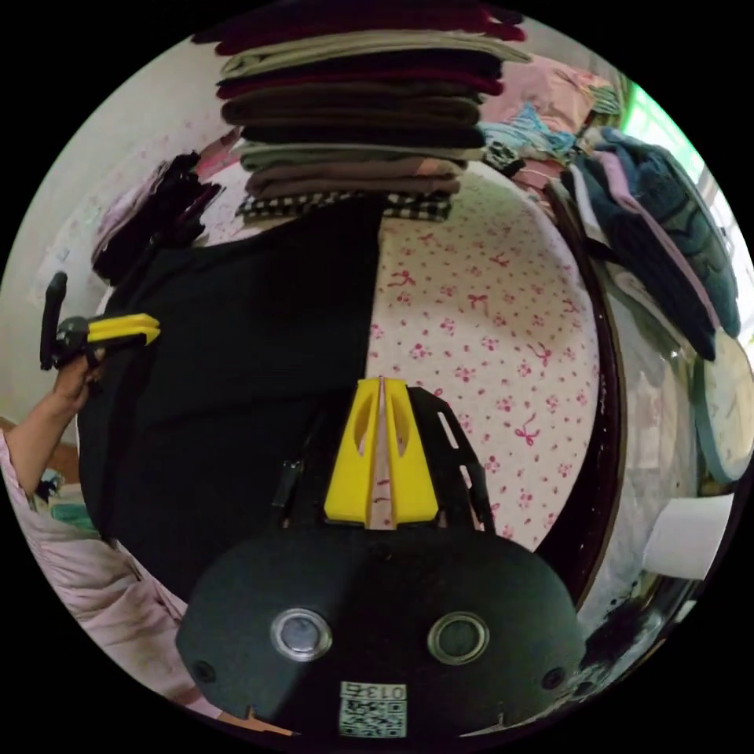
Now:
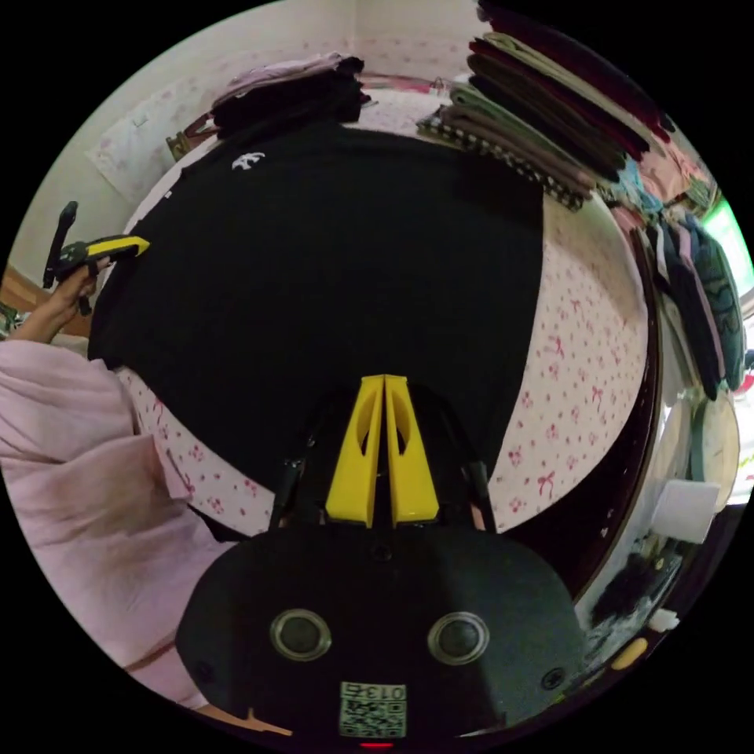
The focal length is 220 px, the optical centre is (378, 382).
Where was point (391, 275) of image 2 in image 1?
[208, 474]
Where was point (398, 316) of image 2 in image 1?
[222, 513]
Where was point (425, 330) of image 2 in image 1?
[242, 523]
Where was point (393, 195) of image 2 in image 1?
[199, 366]
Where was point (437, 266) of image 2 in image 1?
[236, 452]
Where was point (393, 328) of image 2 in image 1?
[222, 525]
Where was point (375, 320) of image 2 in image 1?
[211, 519]
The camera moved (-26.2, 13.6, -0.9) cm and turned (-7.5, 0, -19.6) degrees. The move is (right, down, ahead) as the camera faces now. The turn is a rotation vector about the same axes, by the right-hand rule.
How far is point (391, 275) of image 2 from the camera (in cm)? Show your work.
Same point in image 1: (208, 474)
Lens distortion: too large to triangulate
Depth: about 24.2 cm
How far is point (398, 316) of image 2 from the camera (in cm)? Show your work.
Same point in image 1: (222, 513)
Lens distortion: too large to triangulate
Depth: about 23.4 cm
